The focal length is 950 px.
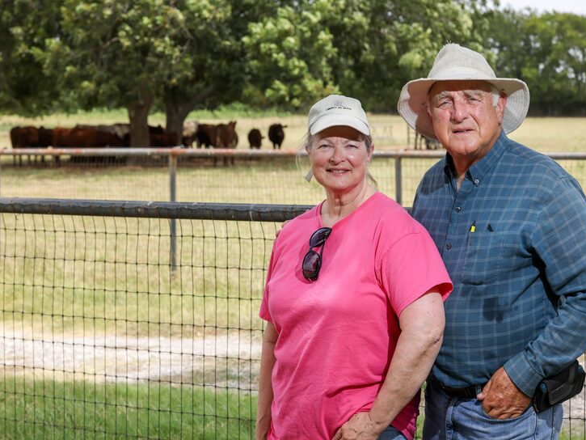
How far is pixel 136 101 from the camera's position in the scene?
3313cm

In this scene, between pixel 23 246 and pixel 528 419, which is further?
pixel 23 246

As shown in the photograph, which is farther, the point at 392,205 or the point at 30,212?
the point at 30,212

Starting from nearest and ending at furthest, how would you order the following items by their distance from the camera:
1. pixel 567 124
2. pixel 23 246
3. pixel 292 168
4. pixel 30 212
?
pixel 30 212
pixel 23 246
pixel 292 168
pixel 567 124

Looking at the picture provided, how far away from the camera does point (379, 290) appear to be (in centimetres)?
277

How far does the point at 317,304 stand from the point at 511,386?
0.60m

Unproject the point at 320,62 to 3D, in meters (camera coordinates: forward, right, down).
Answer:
(28.92, 0.83, -4.77)

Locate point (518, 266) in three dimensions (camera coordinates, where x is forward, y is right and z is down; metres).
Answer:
(2.71, 0.64, 0.13)

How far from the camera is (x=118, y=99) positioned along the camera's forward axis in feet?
104

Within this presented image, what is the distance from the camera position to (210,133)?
3947cm

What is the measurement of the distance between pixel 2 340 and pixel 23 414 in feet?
7.31

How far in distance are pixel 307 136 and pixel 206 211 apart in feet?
4.26

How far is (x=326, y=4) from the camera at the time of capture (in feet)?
95.3

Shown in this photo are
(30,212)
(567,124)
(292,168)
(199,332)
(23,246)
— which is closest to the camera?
(30,212)

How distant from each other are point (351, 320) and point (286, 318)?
0.23m

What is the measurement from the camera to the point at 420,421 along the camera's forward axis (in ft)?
17.6

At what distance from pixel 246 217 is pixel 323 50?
25.2 m

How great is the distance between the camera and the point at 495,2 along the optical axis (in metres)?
33.7

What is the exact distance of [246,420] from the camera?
4927mm

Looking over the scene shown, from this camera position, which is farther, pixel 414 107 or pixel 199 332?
pixel 199 332

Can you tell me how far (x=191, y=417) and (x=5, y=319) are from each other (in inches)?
145

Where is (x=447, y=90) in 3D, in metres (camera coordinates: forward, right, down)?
(2.91, 0.47, -0.40)

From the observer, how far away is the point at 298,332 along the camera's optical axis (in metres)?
2.89
